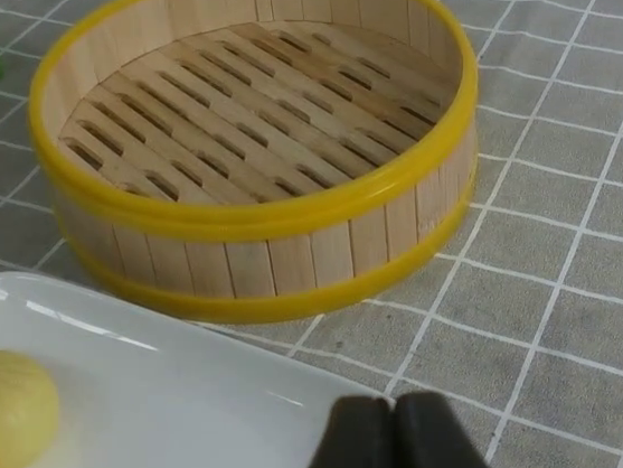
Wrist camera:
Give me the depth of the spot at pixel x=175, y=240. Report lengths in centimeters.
It's about 45 centimeters away.
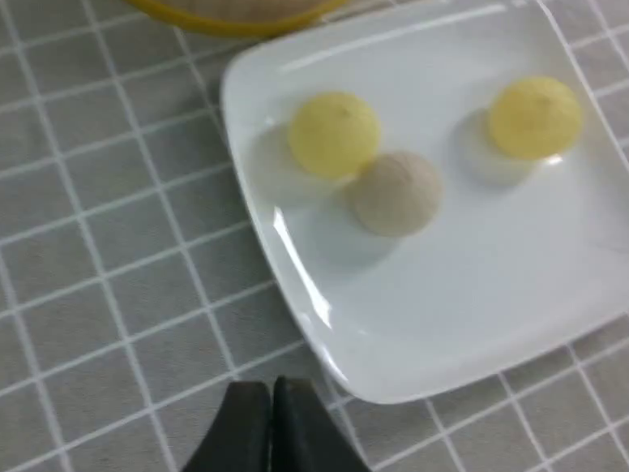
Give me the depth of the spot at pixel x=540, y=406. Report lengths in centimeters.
It's about 45 centimeters away.
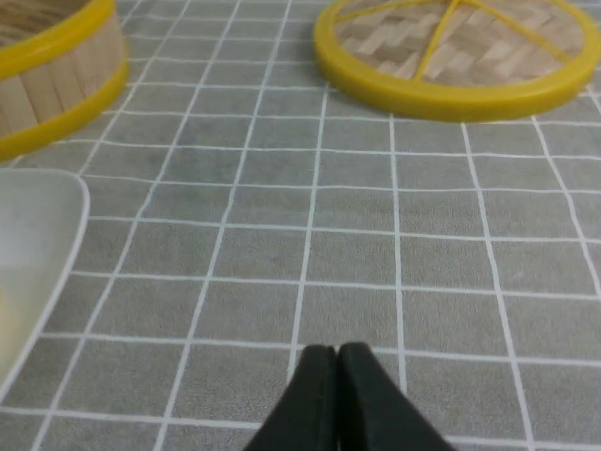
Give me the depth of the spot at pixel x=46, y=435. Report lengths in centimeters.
It's about 24 centimeters away.
